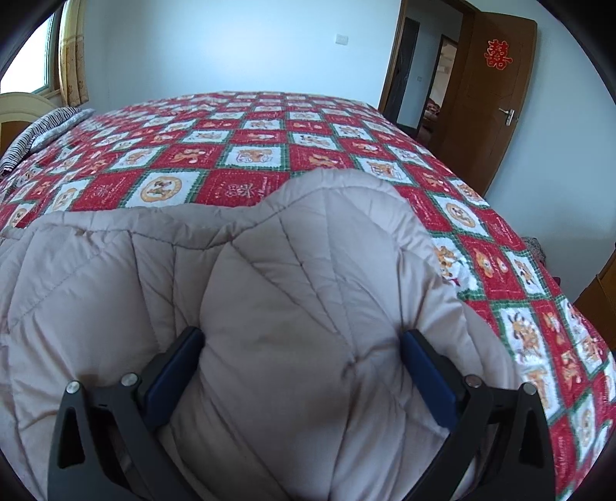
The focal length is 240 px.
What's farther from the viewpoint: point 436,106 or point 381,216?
point 436,106
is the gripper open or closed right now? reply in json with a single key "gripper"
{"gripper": "open"}
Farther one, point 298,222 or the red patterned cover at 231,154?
the red patterned cover at 231,154
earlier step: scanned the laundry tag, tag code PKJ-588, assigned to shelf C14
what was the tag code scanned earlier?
PKJ-588
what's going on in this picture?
a gripper is held over a puffy, quilted beige-grey item lying on a bed with a red patchwork-style cover, in a room with pale walls and an open brown door.
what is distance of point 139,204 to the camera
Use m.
about 0.197m
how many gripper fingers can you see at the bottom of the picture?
two
